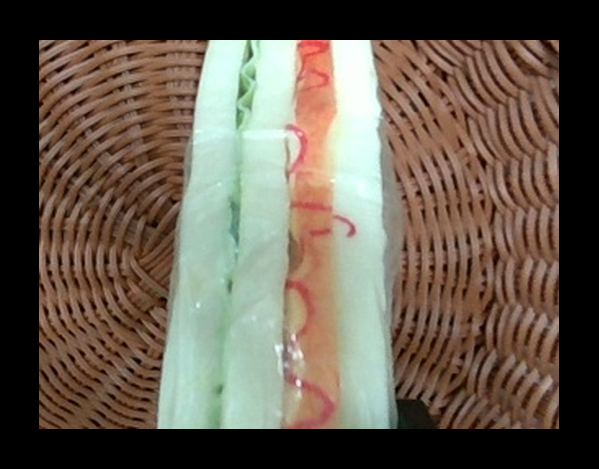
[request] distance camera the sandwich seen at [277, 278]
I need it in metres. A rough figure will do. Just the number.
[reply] 0.14
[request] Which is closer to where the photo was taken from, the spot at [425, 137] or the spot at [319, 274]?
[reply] spot at [319, 274]
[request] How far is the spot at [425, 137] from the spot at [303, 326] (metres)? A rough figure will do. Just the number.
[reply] 0.11
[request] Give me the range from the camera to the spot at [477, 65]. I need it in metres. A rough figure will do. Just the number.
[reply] 0.20
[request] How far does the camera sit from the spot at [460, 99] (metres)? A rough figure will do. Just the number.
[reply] 0.22
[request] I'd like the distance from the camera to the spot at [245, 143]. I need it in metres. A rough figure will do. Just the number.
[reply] 0.16
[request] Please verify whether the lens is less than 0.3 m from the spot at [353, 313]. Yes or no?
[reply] yes
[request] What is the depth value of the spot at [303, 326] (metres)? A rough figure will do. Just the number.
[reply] 0.14
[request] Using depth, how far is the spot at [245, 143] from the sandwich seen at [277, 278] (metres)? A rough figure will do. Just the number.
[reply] 0.04
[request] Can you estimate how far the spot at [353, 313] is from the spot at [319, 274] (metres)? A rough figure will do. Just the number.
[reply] 0.01
